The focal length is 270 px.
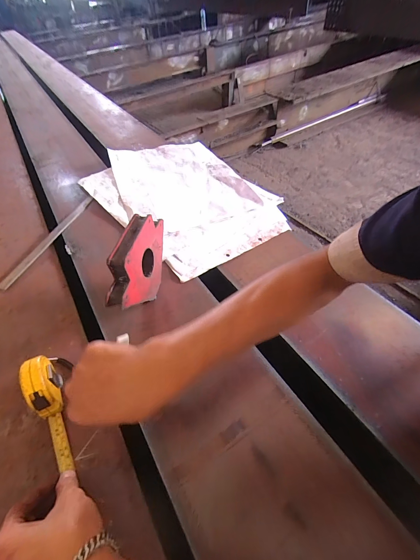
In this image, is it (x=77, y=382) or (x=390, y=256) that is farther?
(x=390, y=256)

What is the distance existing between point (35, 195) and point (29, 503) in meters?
0.675

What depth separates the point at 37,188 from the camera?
71.6 centimetres

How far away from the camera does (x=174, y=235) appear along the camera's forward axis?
54.7 cm

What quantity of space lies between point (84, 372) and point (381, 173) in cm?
258.0

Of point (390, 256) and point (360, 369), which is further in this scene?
point (360, 369)

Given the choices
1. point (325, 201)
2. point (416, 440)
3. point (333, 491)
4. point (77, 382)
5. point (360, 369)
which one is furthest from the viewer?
point (325, 201)

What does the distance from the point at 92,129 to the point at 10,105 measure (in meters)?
0.506

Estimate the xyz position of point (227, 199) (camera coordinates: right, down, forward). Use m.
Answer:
(0.041, -0.191, 0.634)

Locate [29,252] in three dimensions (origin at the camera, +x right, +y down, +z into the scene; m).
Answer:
(-0.390, -0.060, 0.579)

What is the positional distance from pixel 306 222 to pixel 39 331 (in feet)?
6.352

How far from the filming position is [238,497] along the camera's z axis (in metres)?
0.283

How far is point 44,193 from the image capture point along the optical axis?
2.294 feet

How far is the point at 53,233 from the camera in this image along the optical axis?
23.08 inches

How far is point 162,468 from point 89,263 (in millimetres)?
379

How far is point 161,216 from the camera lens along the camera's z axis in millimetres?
582

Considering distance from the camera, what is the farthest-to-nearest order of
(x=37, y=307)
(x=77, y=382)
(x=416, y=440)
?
(x=37, y=307), (x=416, y=440), (x=77, y=382)

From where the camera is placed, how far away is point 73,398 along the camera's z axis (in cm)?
24.9

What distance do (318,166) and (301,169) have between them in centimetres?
18.0

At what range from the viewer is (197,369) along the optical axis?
24.2cm

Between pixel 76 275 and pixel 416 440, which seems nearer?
pixel 416 440

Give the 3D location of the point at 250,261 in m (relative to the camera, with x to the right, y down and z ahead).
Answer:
(0.077, -0.035, 0.505)

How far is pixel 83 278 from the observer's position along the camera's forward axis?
503 millimetres
